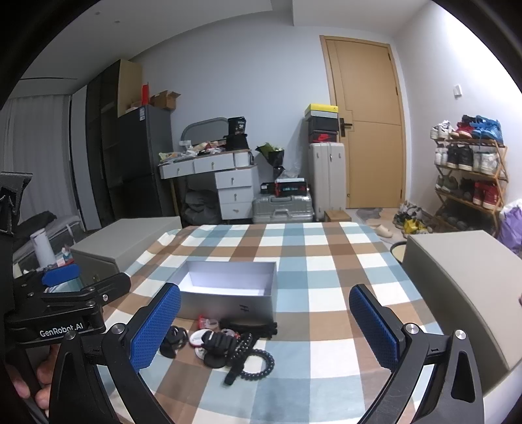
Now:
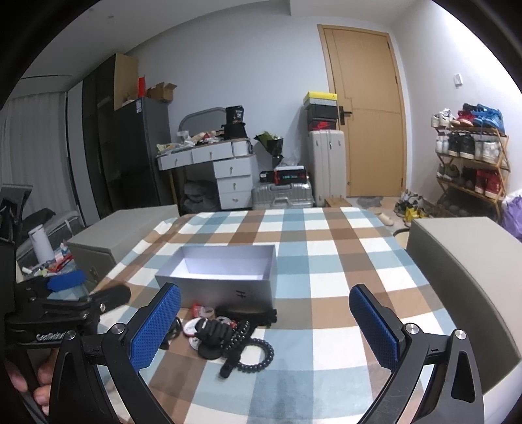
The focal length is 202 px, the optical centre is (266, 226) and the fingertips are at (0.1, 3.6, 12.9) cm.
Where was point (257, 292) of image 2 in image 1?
[259, 307]
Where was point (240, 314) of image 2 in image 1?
[243, 327]
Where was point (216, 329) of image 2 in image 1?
[221, 341]
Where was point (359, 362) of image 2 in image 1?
[352, 372]
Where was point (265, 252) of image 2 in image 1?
[266, 268]
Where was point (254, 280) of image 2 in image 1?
[256, 296]
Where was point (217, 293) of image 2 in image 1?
[221, 307]
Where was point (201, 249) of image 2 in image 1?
[204, 264]
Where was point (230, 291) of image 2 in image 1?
[234, 305]
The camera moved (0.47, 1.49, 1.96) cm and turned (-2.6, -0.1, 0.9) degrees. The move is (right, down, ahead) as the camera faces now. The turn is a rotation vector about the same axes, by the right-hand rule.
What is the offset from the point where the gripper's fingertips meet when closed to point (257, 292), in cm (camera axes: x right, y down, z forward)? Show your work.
Match in image 1: (259, 307)
Lens distortion: small
With the camera's turn undone = (259, 307) rotated by (2.6, 0.1, -0.9) degrees = (261, 297)
Parallax in y = 297 - 292 = 5 px, too small to triangulate
Depth by eye ≈ 25.7 cm
Right of the camera ≈ -1.1 cm
Down from the camera ≈ 8.8 cm
Offset = (right, down, depth) - fingertips = (-1.1, 8.8, 25.7) - (0.1, 3.6, 12.9) = (-1.2, 5.2, 12.8) cm
Between the fingers? no
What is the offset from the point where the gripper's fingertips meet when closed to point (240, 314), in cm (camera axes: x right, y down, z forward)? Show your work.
Match in image 1: (243, 327)
Lens distortion: small
With the camera's turn undone = (243, 327) rotated by (2.6, 0.1, -0.9) degrees = (245, 316)
Parallax in x = 245 - 240 = 5 px, too small to triangulate
Depth by eye ≈ 26.2 cm
Right of the camera ≈ -3.7 cm
Down from the camera ≈ 12.4 cm
Offset = (right, down, depth) - fingertips = (-3.7, 12.4, 26.2) - (0.1, 3.6, 12.9) = (-3.8, 8.8, 13.3) cm
Between the fingers? no
